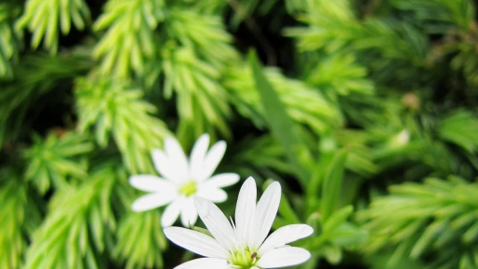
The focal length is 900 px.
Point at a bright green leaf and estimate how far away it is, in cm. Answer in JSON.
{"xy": [277, 116], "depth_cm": 16.0}
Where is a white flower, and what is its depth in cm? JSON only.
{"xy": [240, 245], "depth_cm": 13.2}
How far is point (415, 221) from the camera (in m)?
0.159
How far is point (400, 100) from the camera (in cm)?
18.2
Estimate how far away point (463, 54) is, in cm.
18.2
